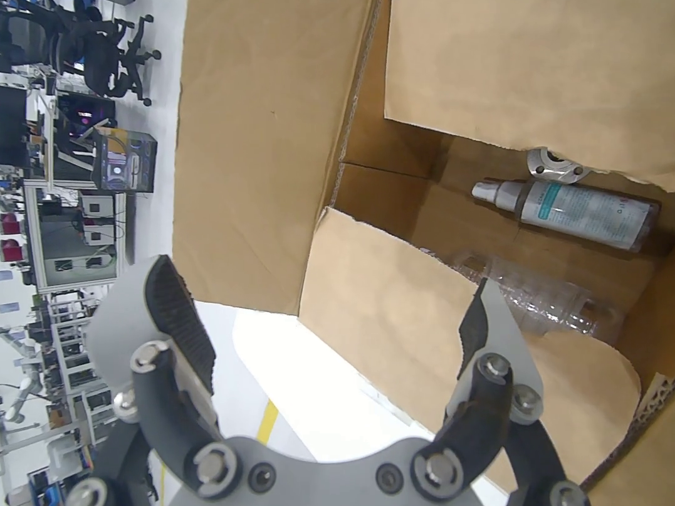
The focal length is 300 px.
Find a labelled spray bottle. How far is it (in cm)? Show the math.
Position in the image: (572, 214)
Opposite edges: (557, 231), (569, 185)
Span in the image = sqrt((569 - 557)^2 + (231 - 185)^2) = 48 px
Actual span ≈ 3.8 cm
Depth = focal length * actual span / span in the image = 300 * 3.8 / 48 = 23.8 cm
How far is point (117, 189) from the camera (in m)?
2.41
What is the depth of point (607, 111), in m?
0.14
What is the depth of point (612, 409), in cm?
13.4
